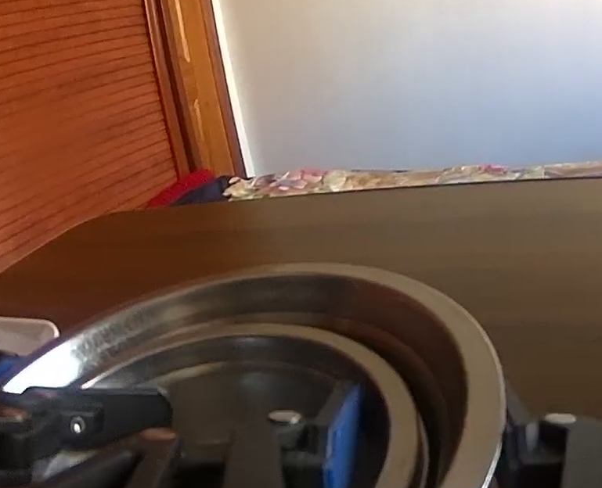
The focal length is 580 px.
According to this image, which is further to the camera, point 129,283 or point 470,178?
point 470,178

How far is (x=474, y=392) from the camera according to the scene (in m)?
0.11

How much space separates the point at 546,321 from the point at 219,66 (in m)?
2.31

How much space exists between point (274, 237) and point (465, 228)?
0.14 metres

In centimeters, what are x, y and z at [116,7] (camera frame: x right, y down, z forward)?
(-45.6, -54.6, 123.9)

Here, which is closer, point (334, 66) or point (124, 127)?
point (124, 127)

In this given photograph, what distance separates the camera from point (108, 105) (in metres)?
1.24

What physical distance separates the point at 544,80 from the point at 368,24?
27.01 inches

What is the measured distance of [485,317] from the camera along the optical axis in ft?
0.83

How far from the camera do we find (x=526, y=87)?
1861 millimetres

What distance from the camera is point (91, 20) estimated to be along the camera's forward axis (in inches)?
46.45

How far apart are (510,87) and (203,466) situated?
2.04 meters

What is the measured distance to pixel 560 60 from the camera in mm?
1767

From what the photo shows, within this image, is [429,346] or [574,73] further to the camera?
[574,73]

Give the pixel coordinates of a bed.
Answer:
(498, 172)

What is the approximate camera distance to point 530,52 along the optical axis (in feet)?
5.93

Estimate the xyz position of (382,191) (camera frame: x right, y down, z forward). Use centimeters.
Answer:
(6.4, -4.1, 45.7)

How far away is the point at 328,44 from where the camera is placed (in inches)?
85.20
